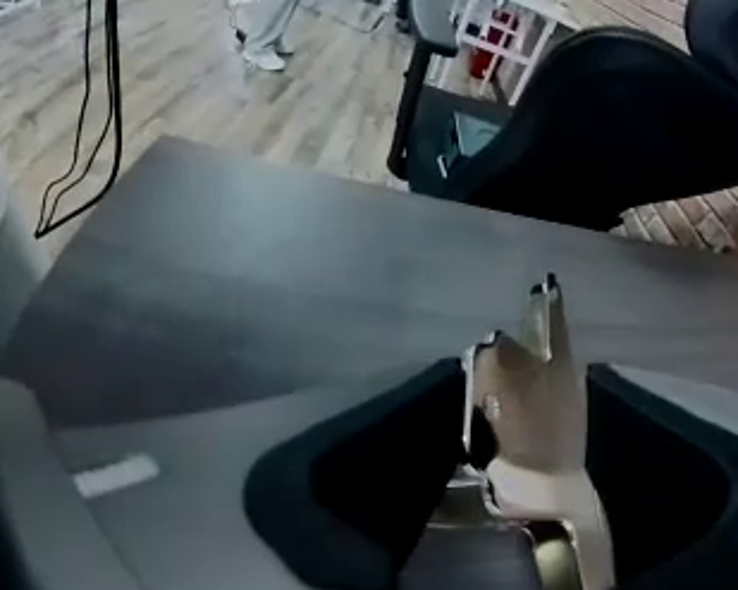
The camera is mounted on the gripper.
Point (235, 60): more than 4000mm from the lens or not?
No
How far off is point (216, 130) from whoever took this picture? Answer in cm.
132cm
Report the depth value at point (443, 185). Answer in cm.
68cm
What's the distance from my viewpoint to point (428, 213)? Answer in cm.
21cm
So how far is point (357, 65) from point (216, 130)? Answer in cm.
92cm
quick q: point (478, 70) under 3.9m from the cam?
Yes
